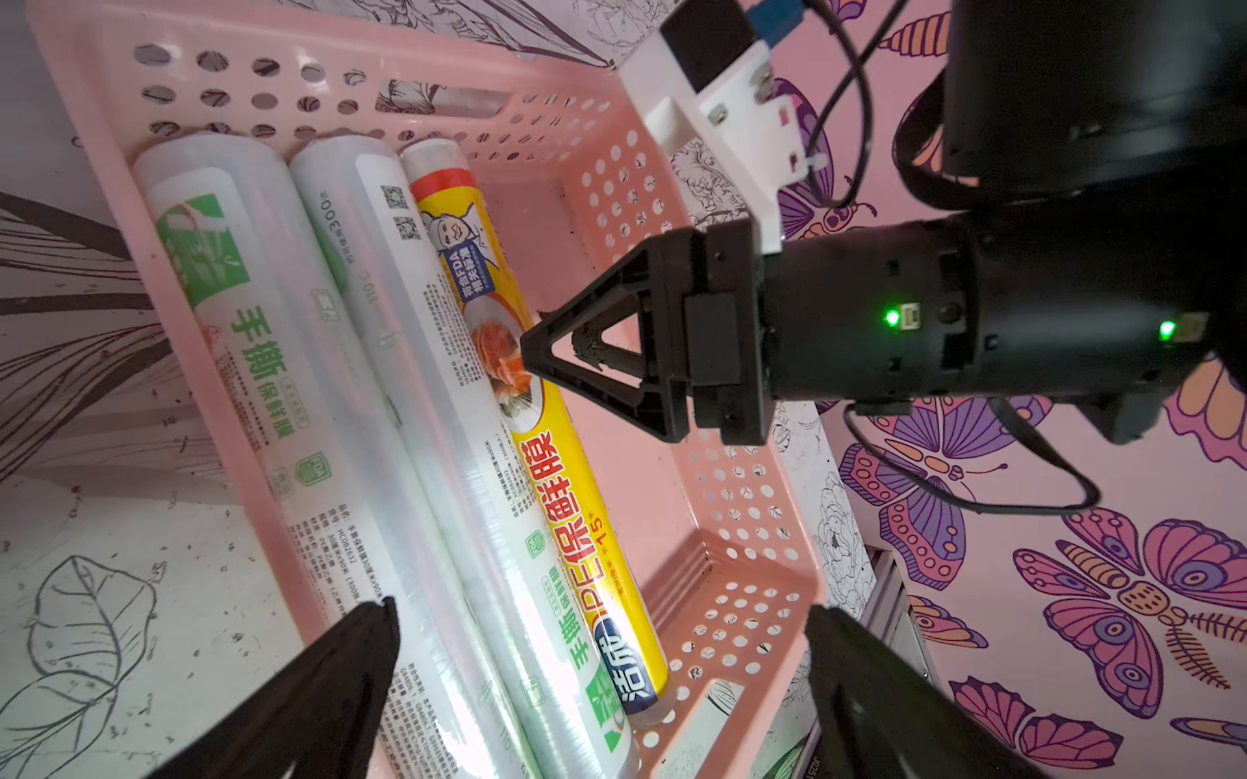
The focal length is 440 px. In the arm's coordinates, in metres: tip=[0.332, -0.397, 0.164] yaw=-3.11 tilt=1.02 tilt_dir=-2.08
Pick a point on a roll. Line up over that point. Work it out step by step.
Roll: at (348, 171)
Spot straight below the gripper: (430, 595)
Error right in the picture ≈ -0.057 m
Error up in the picture ≈ 0.155 m
Picture right, in the arm's axes = (cos(yaw), sin(yaw)) = (cos(-3.11), sin(-3.11)) = (-1.000, -0.032)
Picture up, in the arm's axes = (-sin(yaw), cos(yaw)) = (0.032, -1.000)
Move = error right · picture right + error up · picture up = -0.057 · (-1.000, -0.032) + 0.155 · (0.032, -1.000) = (0.062, -0.153) m
New position = tip + move = (0.332, -0.397) + (0.062, -0.153) = (0.394, -0.550) m
Distance to move = √(0.062² + (-0.153)²) = 0.165 m
Lined up to begin with (within 0.02 m)? 0.165 ≥ 0.02, so no
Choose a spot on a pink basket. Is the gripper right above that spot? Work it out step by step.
Pink basket: at (158, 66)
Spot straight below the gripper: (430, 595)
Error right in the picture ≈ -0.111 m
Error up in the picture ≈ 0.145 m
Picture right, in the arm's axes = (cos(yaw), sin(yaw)) = (cos(-3.11), sin(-3.11)) = (-1.000, -0.032)
Picture up, in the arm's axes = (-sin(yaw), cos(yaw)) = (0.032, -1.000)
Move = error right · picture right + error up · picture up = -0.111 · (-1.000, -0.032) + 0.145 · (0.032, -1.000) = (0.116, -0.141) m
New position = tip + move = (0.332, -0.397) + (0.116, -0.141) = (0.448, -0.538) m
Distance to move = √(0.116² + (-0.141)²) = 0.183 m
Lined up (within 0.02 m)? 0.183 ≥ 0.02, so no
